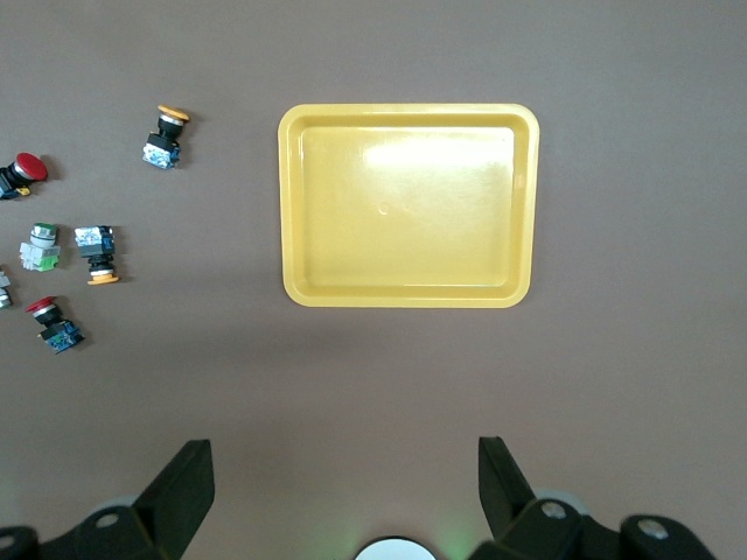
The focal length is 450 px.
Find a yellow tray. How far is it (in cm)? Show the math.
Location: (409, 198)
Edge pixels: (281, 205), (533, 205)
Size in pixels = 533 - 281 = 252 px
True size ≈ 33.2 cm
Distance from the camera = focal length × true size / size in pixels = 450 × 33.2 / 252 = 59.3 cm
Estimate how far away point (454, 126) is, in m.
0.596
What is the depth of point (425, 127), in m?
0.598
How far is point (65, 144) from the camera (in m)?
0.622
